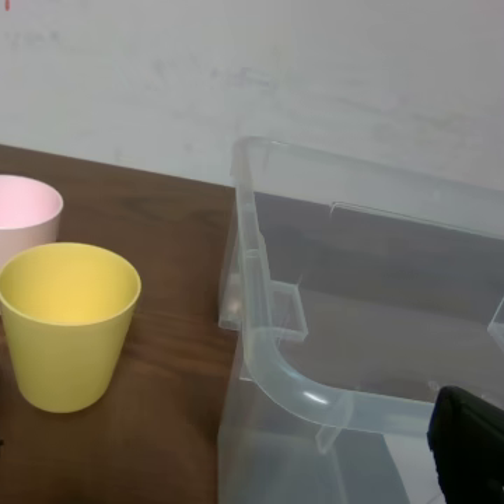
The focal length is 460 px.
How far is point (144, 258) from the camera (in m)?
0.44
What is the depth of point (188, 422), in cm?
29.1
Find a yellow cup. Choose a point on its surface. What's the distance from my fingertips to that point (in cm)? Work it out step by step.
Where the fingertips would meet: at (200, 414), depth ≈ 9.5 cm
Yellow cup: at (69, 286), depth ≈ 29.3 cm
Forward = object depth - fingertip depth = 29.3 - 9.5 = 19.8 cm
Right of the fingertips ≈ -8.7 cm
Down from the fingertips ≈ -1.2 cm
Distance = √(forward² + right² + down²) = √(19.8² + (-8.7)² + (-1.2)²) = 21.7 cm
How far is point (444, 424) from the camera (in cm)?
7.9
